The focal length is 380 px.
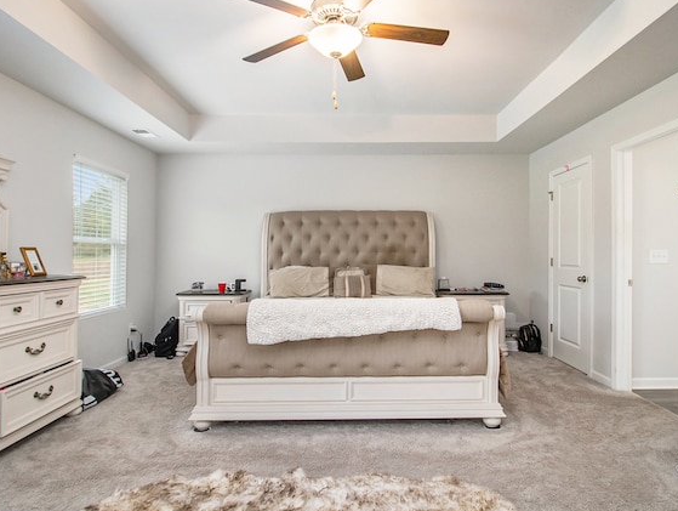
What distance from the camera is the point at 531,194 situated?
5.01 metres

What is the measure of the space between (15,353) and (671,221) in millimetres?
5099

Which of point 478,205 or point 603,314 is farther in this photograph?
point 478,205

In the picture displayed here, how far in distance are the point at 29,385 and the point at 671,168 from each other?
520 centimetres

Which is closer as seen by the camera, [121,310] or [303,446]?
[303,446]

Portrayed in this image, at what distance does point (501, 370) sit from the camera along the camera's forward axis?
258 centimetres

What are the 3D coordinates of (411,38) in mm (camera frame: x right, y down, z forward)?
(439, -1305, 2295)

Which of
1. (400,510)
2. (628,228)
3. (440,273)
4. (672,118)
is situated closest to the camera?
(400,510)

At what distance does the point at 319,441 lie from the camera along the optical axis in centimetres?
238

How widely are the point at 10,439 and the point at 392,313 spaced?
2399 millimetres

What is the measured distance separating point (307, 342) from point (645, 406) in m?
2.72

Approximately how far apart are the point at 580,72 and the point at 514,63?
567 millimetres

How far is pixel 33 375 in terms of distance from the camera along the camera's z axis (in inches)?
96.9

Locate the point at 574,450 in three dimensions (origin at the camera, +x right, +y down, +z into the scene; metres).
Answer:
(1.42, 1.18, 2.27)

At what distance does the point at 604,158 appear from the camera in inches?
139

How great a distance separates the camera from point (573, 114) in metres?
3.59

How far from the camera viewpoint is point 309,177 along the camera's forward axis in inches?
200

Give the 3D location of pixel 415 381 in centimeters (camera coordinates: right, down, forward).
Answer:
(51, 84, 253)

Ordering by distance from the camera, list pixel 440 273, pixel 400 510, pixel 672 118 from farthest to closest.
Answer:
1. pixel 440 273
2. pixel 672 118
3. pixel 400 510

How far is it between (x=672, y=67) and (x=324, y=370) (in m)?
3.21

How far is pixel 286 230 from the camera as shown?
4866mm

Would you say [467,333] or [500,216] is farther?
[500,216]

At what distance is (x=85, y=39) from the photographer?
106 inches
